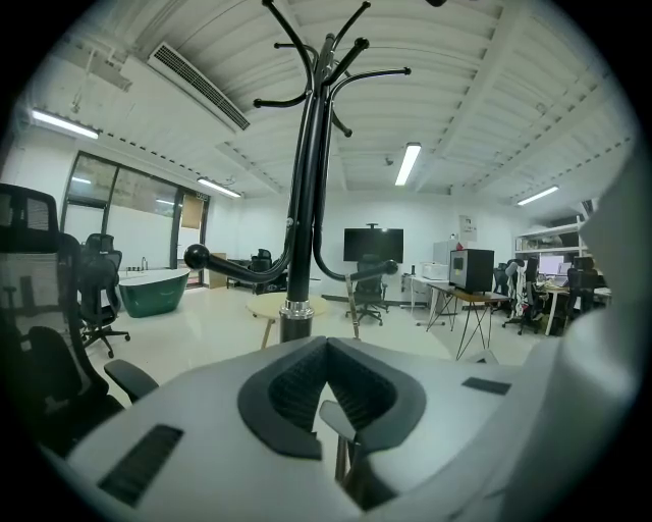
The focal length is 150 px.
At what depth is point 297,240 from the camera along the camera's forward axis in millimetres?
216

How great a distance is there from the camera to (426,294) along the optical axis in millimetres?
3668

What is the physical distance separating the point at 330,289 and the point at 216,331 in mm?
3032

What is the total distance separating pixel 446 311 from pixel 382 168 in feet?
12.482

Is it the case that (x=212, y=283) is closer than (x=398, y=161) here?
No

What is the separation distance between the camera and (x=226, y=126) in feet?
5.446

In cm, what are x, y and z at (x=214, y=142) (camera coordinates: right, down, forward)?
(-194.2, -197.0, 193.9)

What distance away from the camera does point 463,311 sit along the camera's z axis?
122.04 inches

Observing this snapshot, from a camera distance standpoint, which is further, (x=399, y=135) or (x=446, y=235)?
(x=446, y=235)

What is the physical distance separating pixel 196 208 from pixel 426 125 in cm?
648.0

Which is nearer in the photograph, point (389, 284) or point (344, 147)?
point (344, 147)

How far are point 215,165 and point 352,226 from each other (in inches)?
162.66

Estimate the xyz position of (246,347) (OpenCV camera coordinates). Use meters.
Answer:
(-1.136, 1.285, 1.837)

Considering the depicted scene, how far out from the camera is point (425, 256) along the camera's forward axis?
3.787 metres

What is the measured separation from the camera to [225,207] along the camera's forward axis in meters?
4.930

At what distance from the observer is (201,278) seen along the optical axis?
4.499m

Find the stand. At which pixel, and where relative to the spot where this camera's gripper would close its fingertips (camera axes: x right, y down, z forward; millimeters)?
(302, 204), offset (-43, -127, 103)

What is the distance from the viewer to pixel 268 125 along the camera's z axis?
2.123 m
